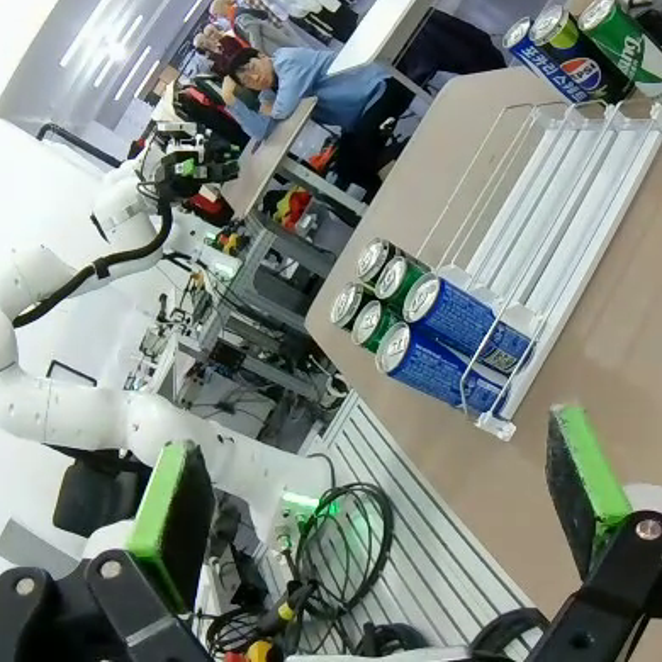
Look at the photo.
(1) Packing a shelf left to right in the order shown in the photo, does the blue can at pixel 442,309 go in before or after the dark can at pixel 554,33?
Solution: before
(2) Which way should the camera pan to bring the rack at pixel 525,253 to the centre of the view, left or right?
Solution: right
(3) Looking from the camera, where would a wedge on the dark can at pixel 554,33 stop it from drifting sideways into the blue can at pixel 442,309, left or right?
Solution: left
